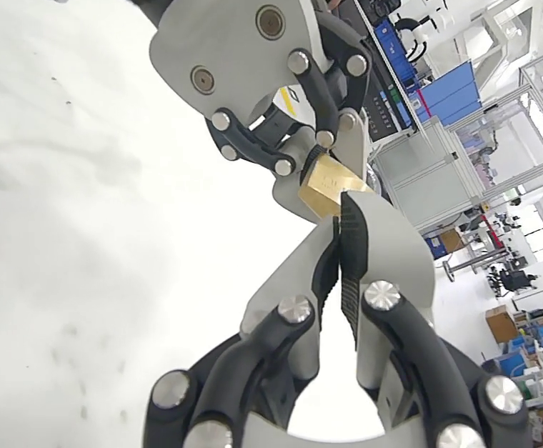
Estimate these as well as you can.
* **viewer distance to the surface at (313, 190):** 14 centimetres.
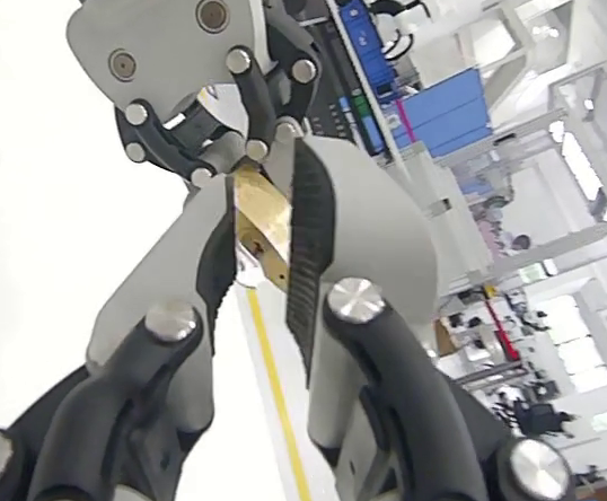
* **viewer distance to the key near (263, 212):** 19 centimetres.
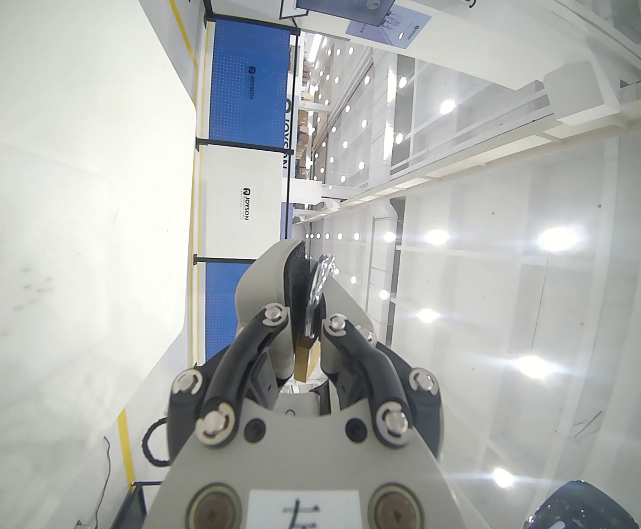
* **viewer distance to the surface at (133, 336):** 39 centimetres.
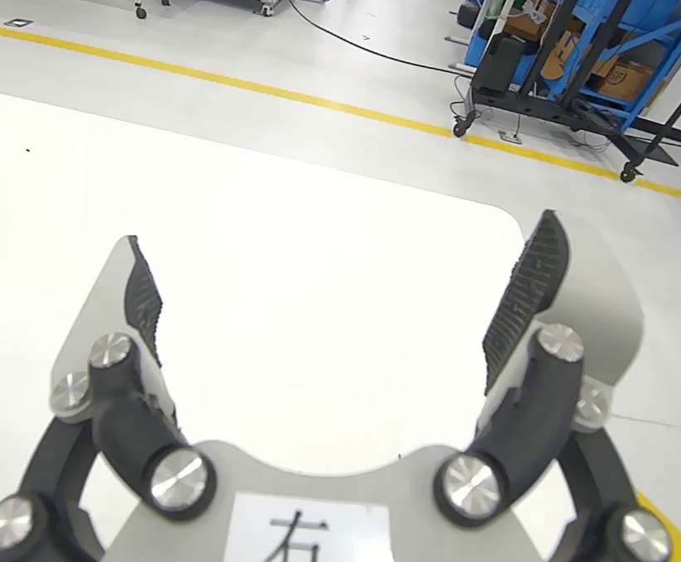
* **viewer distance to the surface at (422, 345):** 37 centimetres.
